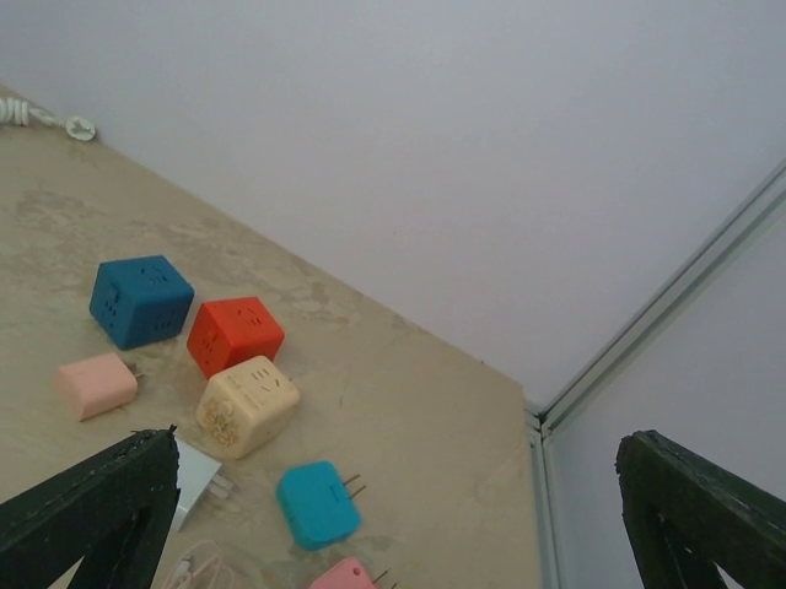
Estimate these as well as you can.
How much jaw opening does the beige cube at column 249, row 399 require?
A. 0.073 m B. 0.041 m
A. 0.073 m
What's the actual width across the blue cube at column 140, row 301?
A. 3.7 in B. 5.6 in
A. 3.7 in
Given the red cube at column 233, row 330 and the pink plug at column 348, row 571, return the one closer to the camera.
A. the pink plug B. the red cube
A. the pink plug
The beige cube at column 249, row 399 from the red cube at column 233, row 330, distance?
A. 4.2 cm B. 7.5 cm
B. 7.5 cm
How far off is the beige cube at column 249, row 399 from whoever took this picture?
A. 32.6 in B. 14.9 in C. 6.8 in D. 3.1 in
B. 14.9 in
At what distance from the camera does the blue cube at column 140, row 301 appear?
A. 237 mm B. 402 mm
B. 402 mm
